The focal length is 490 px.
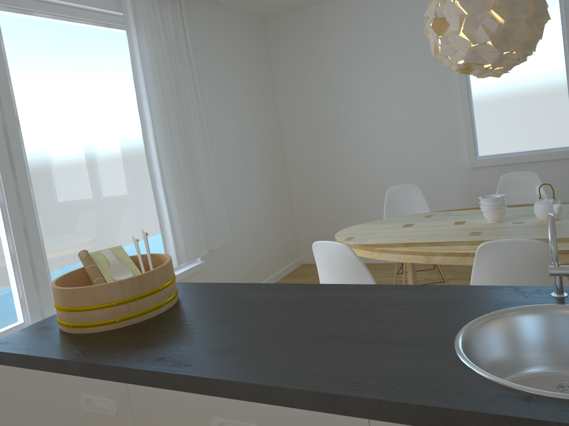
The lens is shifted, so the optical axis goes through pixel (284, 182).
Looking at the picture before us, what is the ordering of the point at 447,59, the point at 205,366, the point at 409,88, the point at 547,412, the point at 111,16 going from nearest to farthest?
the point at 547,412 → the point at 205,366 → the point at 447,59 → the point at 111,16 → the point at 409,88

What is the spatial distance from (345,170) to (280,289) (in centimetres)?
361

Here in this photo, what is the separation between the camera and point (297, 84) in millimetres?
5201

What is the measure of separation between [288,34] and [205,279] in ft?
8.87

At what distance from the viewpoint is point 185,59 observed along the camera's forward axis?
395 centimetres

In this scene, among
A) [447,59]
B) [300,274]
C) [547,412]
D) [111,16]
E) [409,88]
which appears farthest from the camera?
[300,274]

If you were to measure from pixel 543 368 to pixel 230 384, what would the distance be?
71 cm

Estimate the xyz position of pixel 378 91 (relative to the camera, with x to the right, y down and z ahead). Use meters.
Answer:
(0.92, -0.88, 4.81)

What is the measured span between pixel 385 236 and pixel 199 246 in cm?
148

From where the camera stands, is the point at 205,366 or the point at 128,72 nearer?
the point at 205,366

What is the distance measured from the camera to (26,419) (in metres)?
1.38

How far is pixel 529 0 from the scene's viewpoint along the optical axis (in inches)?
95.7

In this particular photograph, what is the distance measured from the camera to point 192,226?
3744 mm

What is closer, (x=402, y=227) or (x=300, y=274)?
(x=402, y=227)

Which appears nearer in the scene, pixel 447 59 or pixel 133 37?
pixel 447 59

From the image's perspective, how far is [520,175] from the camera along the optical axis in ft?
12.2

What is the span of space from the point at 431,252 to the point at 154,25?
255cm

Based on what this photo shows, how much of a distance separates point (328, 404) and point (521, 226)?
7.43ft

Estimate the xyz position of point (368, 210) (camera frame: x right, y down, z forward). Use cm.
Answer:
(86, 29, 504)

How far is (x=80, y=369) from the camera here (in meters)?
1.24

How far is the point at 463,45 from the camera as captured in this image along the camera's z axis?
256 centimetres

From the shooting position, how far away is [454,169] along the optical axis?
459 cm

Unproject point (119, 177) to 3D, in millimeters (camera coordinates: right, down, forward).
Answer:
(-1150, -34, 3431)
